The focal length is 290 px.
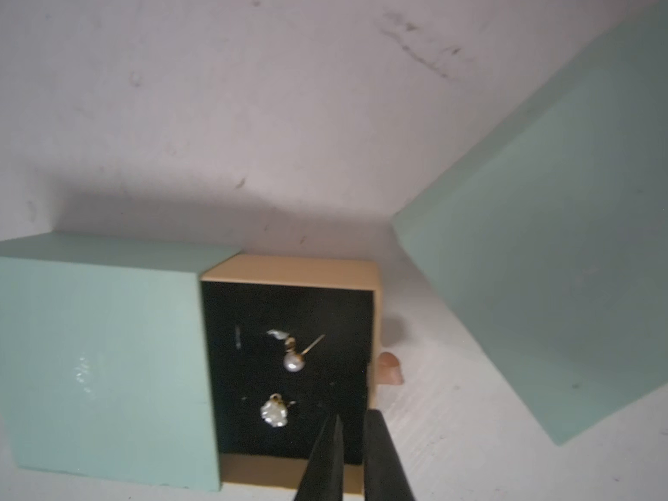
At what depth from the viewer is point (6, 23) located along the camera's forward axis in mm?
100

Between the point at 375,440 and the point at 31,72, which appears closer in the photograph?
the point at 375,440

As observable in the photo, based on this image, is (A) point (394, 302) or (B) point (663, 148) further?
(A) point (394, 302)

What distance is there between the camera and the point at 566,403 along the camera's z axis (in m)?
0.100

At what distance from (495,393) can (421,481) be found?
0.199 feet

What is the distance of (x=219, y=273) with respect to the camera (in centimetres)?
9.6

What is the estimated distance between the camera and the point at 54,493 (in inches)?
6.40

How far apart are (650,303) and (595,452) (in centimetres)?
9.5

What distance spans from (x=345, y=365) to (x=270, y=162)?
78 millimetres

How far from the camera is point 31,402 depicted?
0.101m

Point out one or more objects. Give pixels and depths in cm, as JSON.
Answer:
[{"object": "pearl stud", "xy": [294, 363], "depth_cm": 11.2}, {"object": "drawer", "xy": [289, 270], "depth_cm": 10.4}]

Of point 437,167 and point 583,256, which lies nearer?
point 583,256

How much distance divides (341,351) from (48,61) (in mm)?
148

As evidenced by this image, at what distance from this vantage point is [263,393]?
0.117 metres

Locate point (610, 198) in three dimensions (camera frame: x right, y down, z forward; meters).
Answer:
(0.077, -0.014, 0.085)

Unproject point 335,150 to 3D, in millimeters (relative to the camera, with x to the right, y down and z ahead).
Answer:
(0, -35, 109)

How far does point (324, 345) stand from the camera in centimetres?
11.0

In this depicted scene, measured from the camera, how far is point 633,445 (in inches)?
5.53
